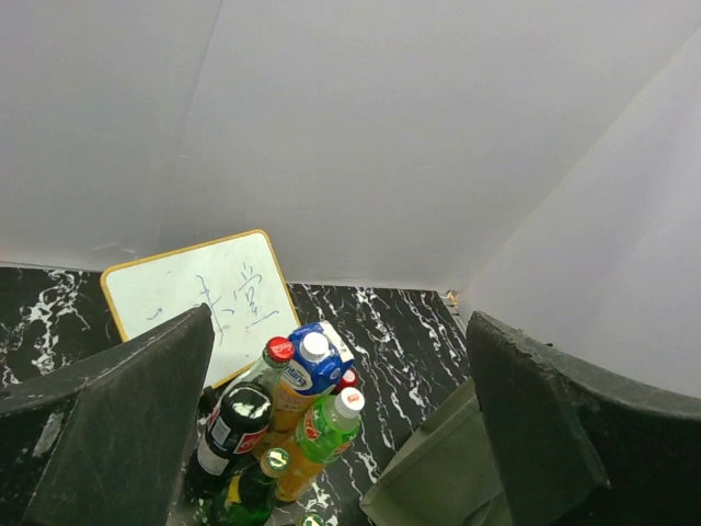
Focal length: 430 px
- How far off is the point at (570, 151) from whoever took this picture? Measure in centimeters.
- 91.7 centimeters
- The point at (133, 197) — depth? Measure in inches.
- 26.6 inches
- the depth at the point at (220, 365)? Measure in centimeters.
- 64.3 centimeters
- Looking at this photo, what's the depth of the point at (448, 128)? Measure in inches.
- 31.0 inches
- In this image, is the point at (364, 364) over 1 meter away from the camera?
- no
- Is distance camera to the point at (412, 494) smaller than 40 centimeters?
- no
